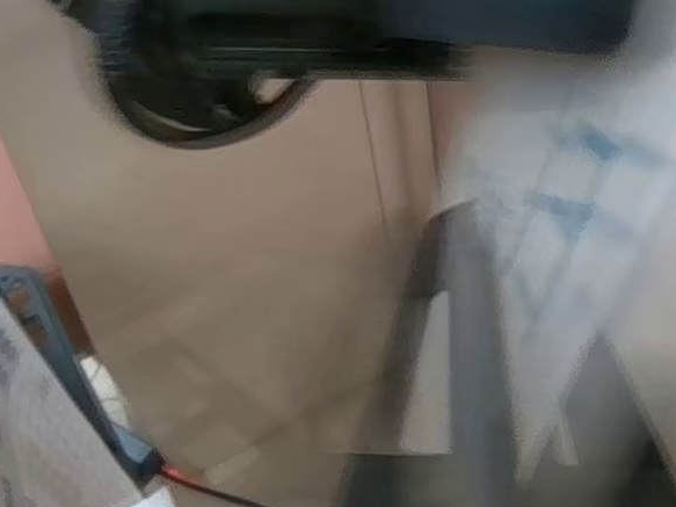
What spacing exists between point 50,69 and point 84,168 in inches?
4.00

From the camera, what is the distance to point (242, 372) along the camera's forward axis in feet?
3.304

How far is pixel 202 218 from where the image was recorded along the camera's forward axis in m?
0.804

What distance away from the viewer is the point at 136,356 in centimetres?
92.3

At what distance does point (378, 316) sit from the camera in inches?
39.53

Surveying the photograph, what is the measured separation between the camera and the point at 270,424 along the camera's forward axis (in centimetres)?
111.1

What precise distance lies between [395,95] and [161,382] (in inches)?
18.75

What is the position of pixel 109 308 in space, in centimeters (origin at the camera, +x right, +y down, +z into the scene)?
(-25.1, 6.1, 85.8)

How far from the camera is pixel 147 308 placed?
87.5 cm

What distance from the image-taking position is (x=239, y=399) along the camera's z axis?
1.047 metres

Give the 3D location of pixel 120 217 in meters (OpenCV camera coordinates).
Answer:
(-0.218, -0.036, 0.783)

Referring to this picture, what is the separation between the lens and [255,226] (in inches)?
32.49

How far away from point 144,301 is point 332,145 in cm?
28.7

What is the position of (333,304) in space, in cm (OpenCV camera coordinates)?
(-0.3, 6.6, 96.3)

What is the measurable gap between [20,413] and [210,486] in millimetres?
782

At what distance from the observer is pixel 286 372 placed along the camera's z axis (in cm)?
103.7
